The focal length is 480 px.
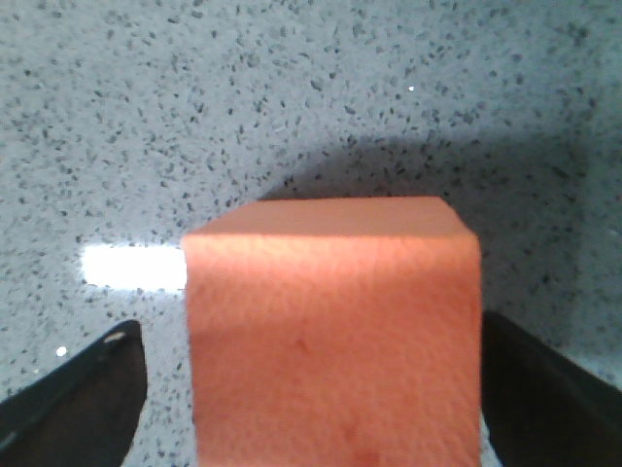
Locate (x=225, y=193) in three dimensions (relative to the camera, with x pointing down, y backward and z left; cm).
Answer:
(-1.0, -16.0, 2.7)

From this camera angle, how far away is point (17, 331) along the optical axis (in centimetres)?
17.9

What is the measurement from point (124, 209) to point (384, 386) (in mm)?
111

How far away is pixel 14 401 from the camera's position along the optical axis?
0.079 meters

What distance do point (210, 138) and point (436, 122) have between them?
0.072 meters

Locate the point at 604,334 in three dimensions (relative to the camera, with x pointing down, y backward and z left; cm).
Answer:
(3.5, -15.0, -9.2)

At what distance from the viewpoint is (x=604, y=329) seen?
5.88 inches

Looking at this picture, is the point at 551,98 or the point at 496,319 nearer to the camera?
the point at 496,319

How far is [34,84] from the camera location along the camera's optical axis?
0.163 metres

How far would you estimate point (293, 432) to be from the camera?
0.333 ft

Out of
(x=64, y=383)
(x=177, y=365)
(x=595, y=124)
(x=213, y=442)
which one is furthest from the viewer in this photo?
(x=177, y=365)

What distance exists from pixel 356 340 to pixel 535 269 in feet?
0.266

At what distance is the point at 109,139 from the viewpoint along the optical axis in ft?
0.534

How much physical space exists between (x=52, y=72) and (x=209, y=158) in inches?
2.37

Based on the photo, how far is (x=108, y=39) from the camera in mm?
158

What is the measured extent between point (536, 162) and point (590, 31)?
3.9 centimetres

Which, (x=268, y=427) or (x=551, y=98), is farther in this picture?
(x=551, y=98)

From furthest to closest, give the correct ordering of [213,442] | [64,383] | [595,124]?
[595,124] → [213,442] → [64,383]

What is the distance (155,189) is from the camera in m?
0.163

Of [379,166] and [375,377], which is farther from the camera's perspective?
[379,166]

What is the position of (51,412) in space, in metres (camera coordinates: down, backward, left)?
(0.030, -0.075, 0.040)

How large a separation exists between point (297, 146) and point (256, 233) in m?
0.061

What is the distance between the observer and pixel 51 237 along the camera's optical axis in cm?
17.1
